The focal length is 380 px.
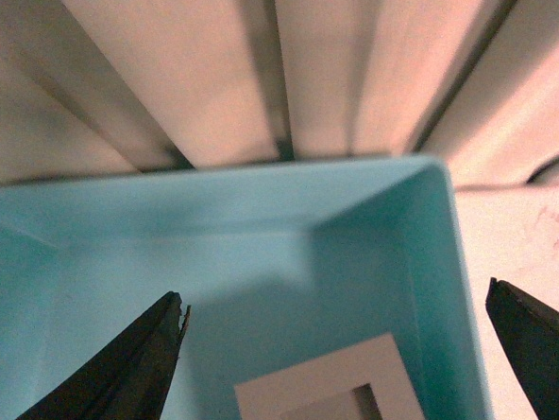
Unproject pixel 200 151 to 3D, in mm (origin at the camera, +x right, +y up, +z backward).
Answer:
(-43, 32, -209)

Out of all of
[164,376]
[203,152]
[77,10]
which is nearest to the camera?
[164,376]

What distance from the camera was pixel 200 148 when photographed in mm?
207

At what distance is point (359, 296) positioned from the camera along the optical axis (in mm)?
272

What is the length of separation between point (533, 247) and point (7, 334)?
40.1 centimetres

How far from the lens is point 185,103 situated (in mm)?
167

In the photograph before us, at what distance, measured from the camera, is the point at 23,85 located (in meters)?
0.17

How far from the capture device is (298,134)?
0.20m

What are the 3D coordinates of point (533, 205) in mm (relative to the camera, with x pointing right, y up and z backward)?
(196, 3, -283)

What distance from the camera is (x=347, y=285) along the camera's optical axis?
0.907ft

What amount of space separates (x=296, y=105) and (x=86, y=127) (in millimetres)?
119

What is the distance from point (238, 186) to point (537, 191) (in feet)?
0.77

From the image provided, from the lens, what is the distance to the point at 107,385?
0.223 ft

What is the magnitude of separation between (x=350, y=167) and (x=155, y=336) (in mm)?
143

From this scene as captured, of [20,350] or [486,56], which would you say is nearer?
[486,56]

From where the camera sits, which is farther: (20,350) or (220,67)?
(20,350)

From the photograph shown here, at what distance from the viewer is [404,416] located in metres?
0.18

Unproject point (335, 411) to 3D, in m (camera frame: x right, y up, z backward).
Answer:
(0.028, -0.098, -0.183)

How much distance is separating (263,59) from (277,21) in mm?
20

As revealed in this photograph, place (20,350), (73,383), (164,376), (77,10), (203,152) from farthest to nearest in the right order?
1. (20,350)
2. (203,152)
3. (77,10)
4. (164,376)
5. (73,383)

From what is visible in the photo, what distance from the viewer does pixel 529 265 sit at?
0.885ft

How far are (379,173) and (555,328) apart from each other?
0.449ft
